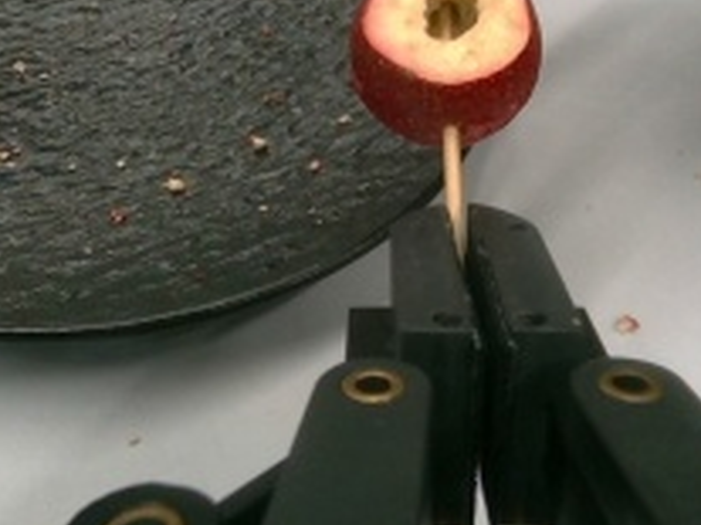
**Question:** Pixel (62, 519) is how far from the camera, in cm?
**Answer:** 15.0 centimetres

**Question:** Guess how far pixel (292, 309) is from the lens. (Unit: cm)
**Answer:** 18.2 centimetres

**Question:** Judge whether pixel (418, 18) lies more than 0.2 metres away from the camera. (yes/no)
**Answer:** no

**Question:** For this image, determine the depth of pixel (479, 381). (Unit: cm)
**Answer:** 8.0 centimetres

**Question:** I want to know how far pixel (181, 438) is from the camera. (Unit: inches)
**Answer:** 6.3 inches

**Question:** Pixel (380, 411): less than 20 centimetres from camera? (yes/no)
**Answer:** yes

